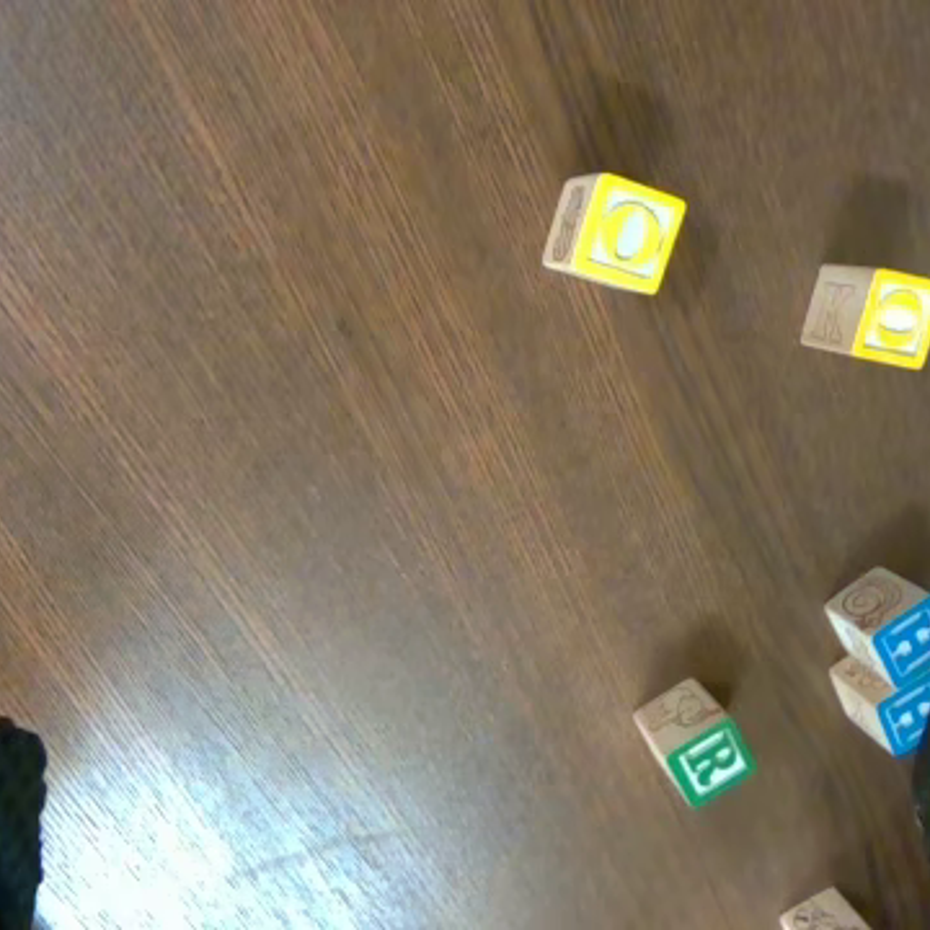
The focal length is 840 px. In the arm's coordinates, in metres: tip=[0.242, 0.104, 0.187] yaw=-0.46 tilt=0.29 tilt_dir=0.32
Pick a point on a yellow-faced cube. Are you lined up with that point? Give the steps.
Yellow-faced cube: at (616, 228)
Going straight down, the gripper lands at: (329, 418)
Offset right in the picture ≈ 0.087 m
Offset up in the picture ≈ 0.062 m
Picture right, in the arm's axes = (cos(yaw), sin(yaw)) = (cos(-0.46), sin(-0.46)) = (0.896, -0.444)
Picture up, in the arm's axes = (-sin(yaw), cos(yaw)) = (0.444, 0.896)
Move = offset right × picture right + offset up × picture up = 0.087 × (0.896, -0.444) + 0.062 × (0.444, 0.896) = (0.105, 0.017) m
Target = tip + move = (0.242, 0.104) + (0.105, 0.017) = (0.347, 0.121) m
Length of the move = √(0.105² + 0.017²) = 0.106 m
Lined up (within 0.02 m)? 0.106 ≥ 0.02, so no
